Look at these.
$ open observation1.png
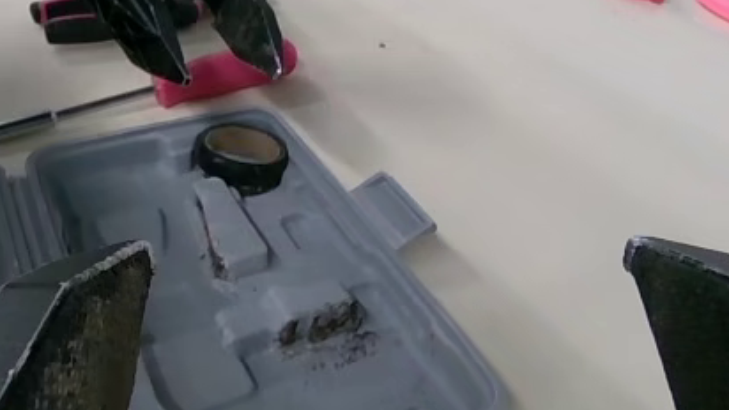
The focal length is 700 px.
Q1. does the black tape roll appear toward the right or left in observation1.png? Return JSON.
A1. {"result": "left"}

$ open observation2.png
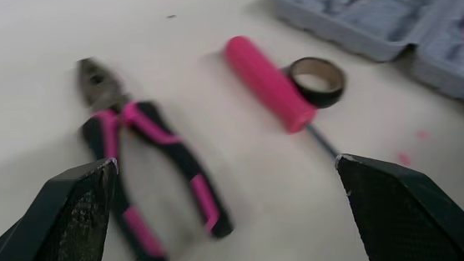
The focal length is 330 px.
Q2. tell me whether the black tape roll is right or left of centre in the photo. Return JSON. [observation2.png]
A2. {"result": "right"}

